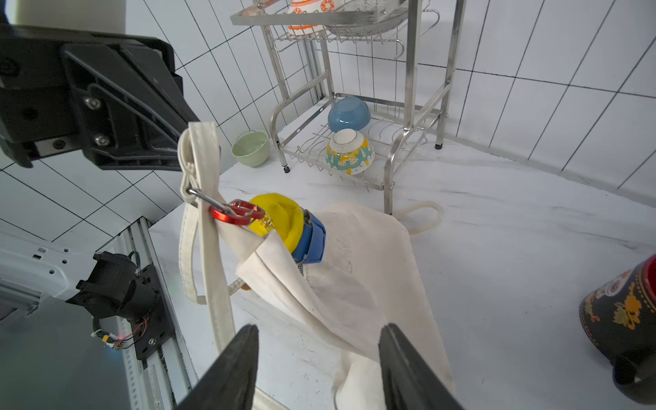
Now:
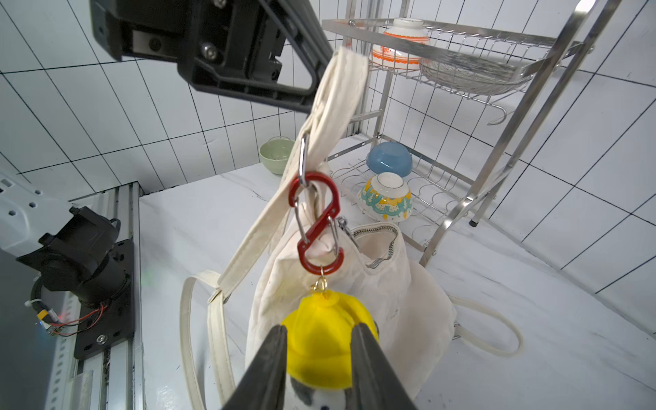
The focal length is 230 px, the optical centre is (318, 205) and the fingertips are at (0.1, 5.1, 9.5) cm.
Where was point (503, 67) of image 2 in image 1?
[364, 13]
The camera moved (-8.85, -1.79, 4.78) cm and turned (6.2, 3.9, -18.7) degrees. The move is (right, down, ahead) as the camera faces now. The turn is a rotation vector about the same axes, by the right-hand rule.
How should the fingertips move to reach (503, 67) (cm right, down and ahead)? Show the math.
Same point in image 1: (364, 13)
Lens distortion: small
With the camera's turn undone = (364, 13) rotated by (-6.2, -3.9, 18.7) degrees = (395, 74)
Shift in x = 395 - 503 = -108 px
Pixels from centre = 395 - 318 = 77 px
Depth = (focal length × move right - pixels from centre × move ahead) / shift = (230 × (-8.85) - 77 × 4.78) / (-108) = (-2035.5 - 368.06) / (-108) = -2403.56 / (-108) = 22.3 cm
Right of the camera ≈ 18.0 cm
Down from the camera ≈ -12.5 cm
Offset = (right, down, depth) - fingertips = (18.0, -12.5, 22.3) - (0.1, 5.1, 9.5) = (17.9, -17.6, 12.8) cm
Between the fingers? no
